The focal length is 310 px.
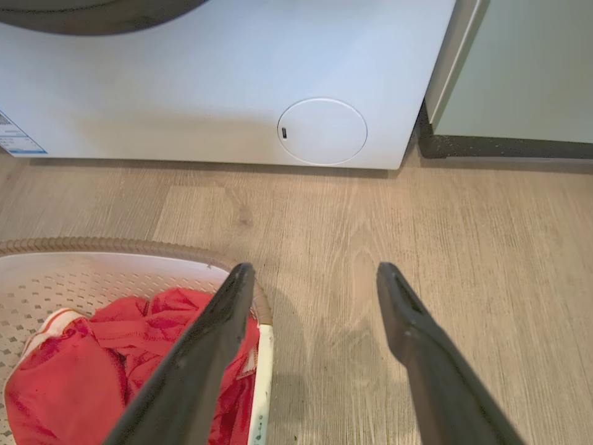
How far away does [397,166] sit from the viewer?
429 mm

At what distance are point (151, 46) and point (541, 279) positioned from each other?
0.527 meters

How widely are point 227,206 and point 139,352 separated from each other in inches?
8.87

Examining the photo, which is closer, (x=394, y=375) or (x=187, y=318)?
(x=187, y=318)

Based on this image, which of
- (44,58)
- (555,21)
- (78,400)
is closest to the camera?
(555,21)

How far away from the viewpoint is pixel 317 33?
268mm

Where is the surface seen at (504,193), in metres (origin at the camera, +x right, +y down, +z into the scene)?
(0.315, -0.044, 0.445)

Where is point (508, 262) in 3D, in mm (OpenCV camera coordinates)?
(283, 54, 393)

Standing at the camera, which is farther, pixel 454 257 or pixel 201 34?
pixel 454 257

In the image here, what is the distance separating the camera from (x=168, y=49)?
293 mm

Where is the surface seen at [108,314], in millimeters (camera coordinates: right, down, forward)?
(-196, 96, 323)

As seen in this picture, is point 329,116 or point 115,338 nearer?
point 115,338

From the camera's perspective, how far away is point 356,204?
447 millimetres

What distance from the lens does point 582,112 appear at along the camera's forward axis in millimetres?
333

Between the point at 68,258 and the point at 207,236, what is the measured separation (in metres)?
0.178

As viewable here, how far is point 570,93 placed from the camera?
312mm

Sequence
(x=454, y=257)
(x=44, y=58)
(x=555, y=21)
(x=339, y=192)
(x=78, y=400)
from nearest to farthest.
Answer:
(x=555, y=21) < (x=78, y=400) < (x=44, y=58) < (x=454, y=257) < (x=339, y=192)

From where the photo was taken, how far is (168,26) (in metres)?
0.272

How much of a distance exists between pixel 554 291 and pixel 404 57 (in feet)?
1.141

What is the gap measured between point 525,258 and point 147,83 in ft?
1.694

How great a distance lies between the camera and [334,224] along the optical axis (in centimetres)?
43.4

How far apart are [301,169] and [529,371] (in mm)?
393

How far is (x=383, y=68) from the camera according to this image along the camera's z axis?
0.294 metres
